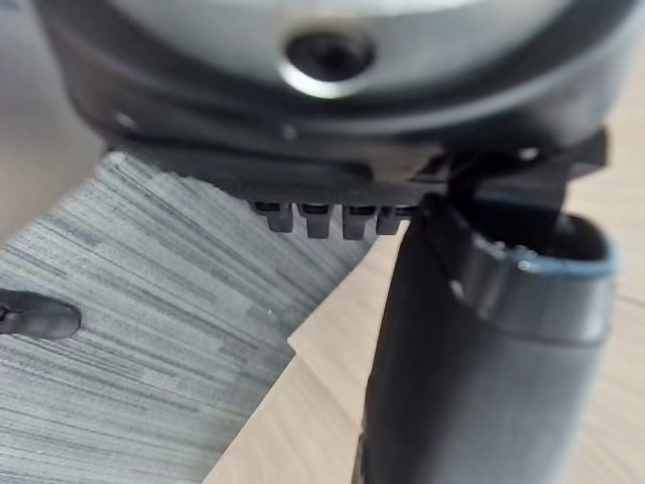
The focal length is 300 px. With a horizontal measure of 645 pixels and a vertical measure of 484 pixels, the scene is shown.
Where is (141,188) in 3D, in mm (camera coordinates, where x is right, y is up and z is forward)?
(-355, 131, 553)

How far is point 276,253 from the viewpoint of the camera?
775mm

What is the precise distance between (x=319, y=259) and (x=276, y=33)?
2.735 feet

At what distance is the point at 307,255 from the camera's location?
836mm

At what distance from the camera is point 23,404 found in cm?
56.4

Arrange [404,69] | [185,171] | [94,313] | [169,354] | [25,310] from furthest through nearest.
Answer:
[169,354]
[94,313]
[25,310]
[185,171]
[404,69]

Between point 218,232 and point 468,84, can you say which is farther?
point 218,232

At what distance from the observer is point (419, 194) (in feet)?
0.213

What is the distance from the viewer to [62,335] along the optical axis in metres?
0.549

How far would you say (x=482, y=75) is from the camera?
0.038 m

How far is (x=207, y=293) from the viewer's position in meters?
0.702

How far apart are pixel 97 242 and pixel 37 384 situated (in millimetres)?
305

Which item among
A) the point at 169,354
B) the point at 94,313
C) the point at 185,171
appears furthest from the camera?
the point at 169,354

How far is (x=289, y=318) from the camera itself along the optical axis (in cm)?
87.9

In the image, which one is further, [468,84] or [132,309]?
[132,309]

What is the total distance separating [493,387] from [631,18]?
0.048 meters

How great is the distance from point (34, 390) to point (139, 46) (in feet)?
2.664

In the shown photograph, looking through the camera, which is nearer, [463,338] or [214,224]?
[463,338]

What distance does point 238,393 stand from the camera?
2.847ft

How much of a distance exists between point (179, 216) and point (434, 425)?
2.162 ft

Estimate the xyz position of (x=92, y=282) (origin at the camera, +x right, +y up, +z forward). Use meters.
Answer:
(-0.452, -0.043, 0.561)

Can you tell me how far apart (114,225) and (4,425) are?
0.443 metres

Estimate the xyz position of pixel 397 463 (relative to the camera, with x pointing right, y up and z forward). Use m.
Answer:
(0.011, -0.036, 0.054)
